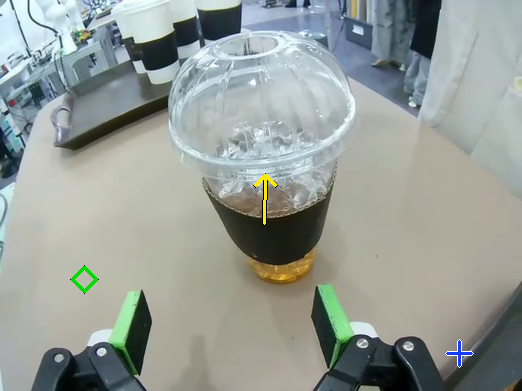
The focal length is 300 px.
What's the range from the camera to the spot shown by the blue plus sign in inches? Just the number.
6.6

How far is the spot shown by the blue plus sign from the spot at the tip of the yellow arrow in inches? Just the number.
8.0

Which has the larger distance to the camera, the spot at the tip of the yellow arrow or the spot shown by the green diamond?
spot shown by the green diamond

